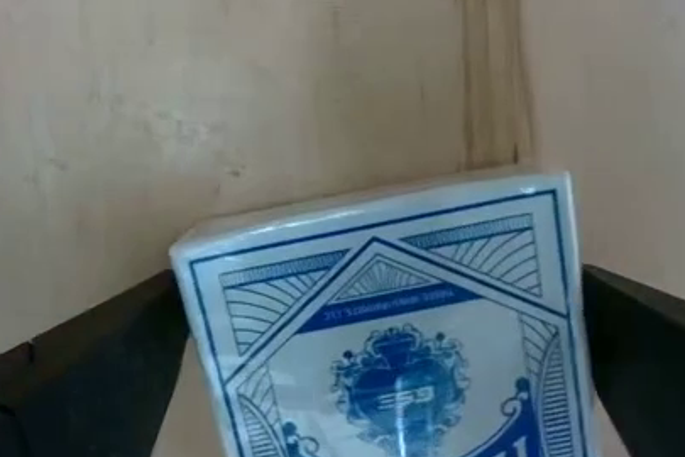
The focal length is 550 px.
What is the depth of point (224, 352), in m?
0.09
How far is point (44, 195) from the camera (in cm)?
9.9
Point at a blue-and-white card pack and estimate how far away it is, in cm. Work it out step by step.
Pixel: (383, 303)
Edge pixels: (209, 379), (584, 338)
Apparent size = sqrt((584 - 209)**2 + (379 - 338)**2) = 377 px
True size ~ 6.0 cm
Depth = focal length * true size / apparent size = 550 * 6.0 / 377 = 8.8 cm
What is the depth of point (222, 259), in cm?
8.3
